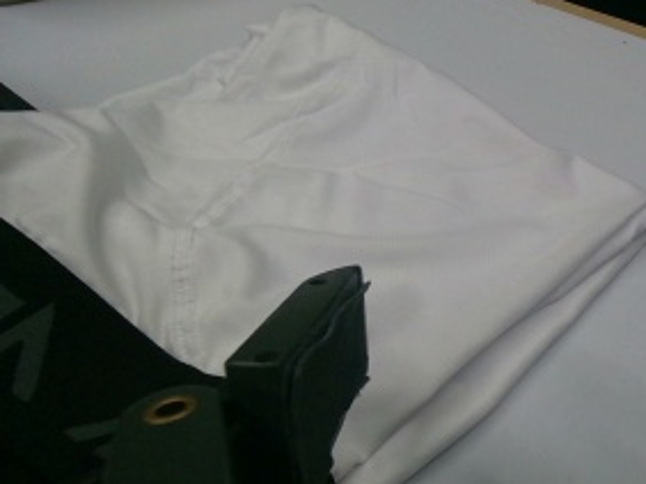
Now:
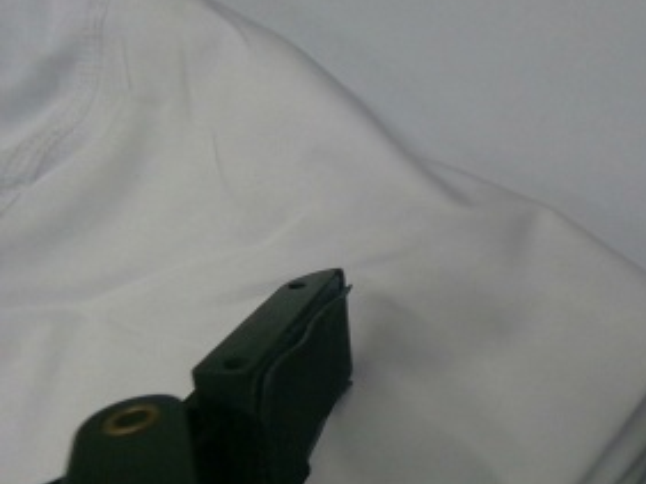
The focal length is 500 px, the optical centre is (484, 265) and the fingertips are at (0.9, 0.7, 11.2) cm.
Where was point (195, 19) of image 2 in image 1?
[402, 59]
